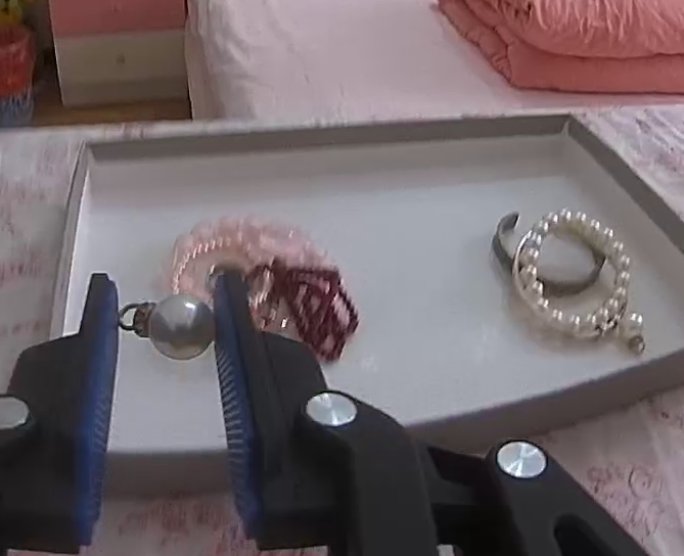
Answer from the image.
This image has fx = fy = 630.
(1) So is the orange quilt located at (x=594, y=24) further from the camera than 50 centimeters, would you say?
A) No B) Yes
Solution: B)
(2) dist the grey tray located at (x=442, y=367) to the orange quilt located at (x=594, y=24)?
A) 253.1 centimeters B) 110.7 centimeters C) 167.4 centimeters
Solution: B)
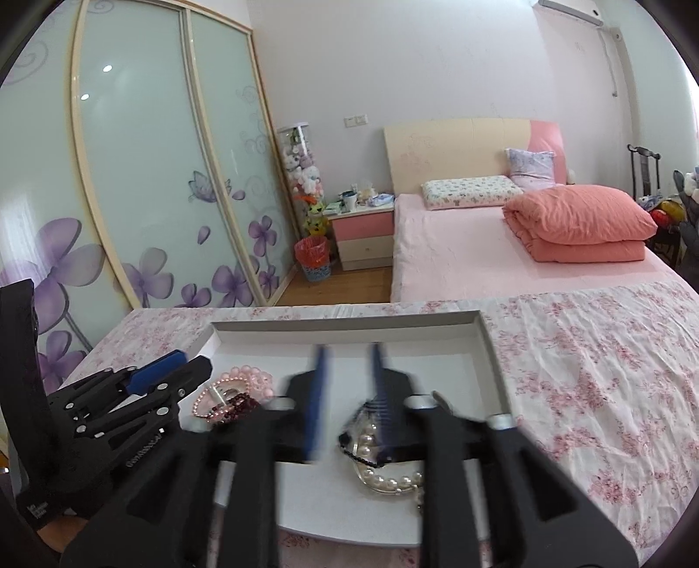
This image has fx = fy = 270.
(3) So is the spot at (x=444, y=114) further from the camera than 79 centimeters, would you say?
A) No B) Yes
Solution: B)
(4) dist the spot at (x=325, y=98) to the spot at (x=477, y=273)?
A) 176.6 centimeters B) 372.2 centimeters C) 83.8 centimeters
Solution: A)
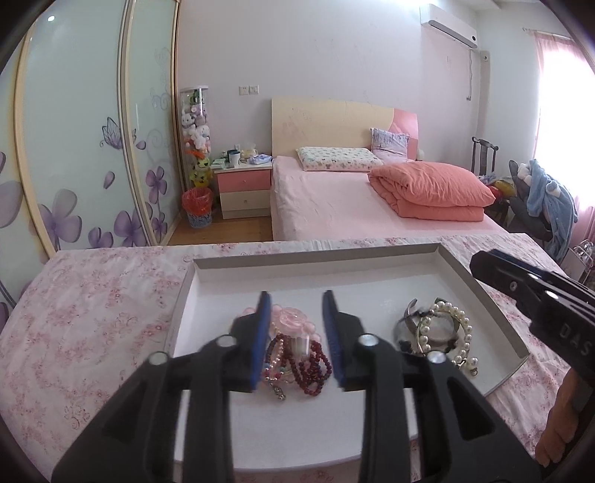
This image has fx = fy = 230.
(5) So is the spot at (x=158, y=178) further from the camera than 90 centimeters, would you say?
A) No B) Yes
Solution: B)
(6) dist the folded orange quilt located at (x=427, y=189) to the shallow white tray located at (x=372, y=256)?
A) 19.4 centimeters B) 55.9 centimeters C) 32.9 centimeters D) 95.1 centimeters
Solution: D)
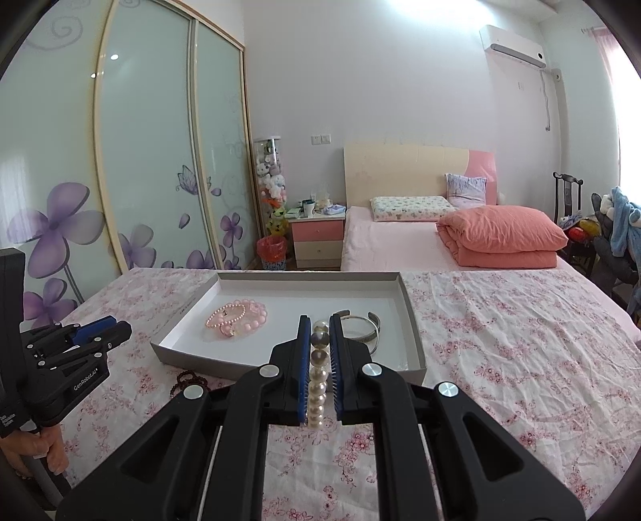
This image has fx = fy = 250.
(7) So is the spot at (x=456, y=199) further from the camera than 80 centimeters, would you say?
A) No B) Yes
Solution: B)
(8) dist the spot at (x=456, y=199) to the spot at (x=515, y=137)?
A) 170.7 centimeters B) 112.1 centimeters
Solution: B)
